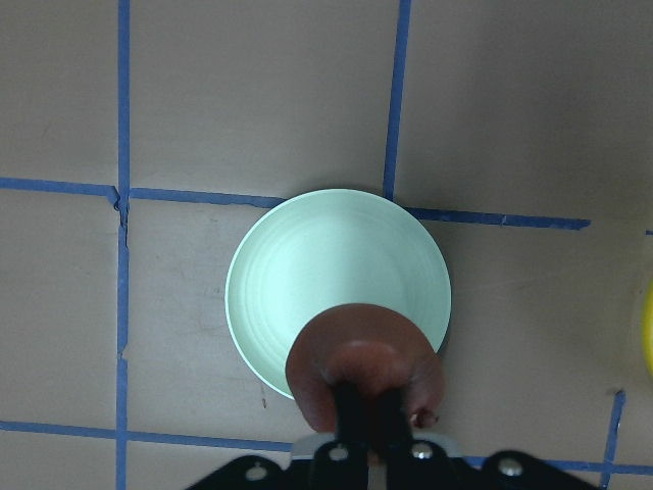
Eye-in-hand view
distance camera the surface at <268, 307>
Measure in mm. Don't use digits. Four hundred forty-one millimetres.
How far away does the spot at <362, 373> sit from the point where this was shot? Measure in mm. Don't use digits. One hundred fifty-eight millimetres.
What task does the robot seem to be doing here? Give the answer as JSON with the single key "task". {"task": "moving a rounded object onto or off a pale green plate"}
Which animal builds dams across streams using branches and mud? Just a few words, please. The beaver
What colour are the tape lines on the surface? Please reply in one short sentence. The tape lines are blue.
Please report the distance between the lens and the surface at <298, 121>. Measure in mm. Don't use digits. Four hundred twenty-two millimetres.
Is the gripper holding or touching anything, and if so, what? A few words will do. A rounded reddish-brown object
